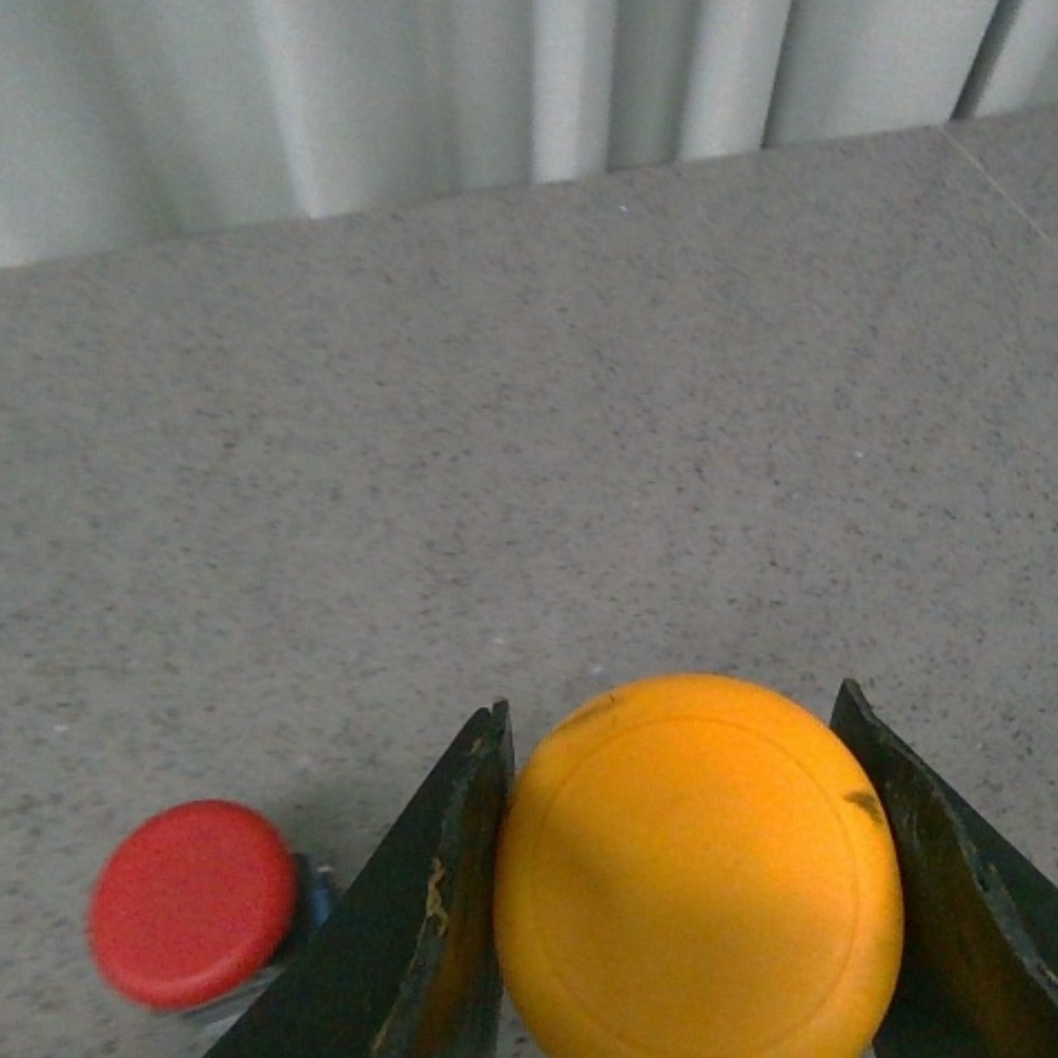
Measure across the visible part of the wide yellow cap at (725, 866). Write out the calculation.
True size ~ 3.5 cm
Endpoints: (497, 866), (894, 866)
Size in pixels = 894 - 497 = 397 px
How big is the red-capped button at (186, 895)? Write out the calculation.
True size ~ 3.6 cm
Endpoints: (148, 820), (232, 986)
Size in pixels = sqrt((232 - 148)**2 + (986 - 820)**2) = 186 px
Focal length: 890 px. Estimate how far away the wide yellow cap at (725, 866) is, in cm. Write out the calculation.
Depth = focal length * true size / size in pixels = 890 * 3.5 / 397 = 7.8 cm
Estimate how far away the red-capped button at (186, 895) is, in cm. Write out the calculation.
Depth = focal length * true size / size in pixels = 890 * 3.6 / 186 = 17.2 cm
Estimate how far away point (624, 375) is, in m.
0.36
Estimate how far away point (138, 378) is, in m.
0.34
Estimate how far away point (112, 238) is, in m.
0.39
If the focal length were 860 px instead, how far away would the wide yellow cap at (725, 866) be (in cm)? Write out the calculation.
Depth = focal length * true size / size in pixels = 860 * 3.5 / 397 = 7.6 cm
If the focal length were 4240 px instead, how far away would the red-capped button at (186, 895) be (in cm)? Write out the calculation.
Depth = focal length * true size / size in pixels = 4240 * 3.6 / 186 = 82.1 cm
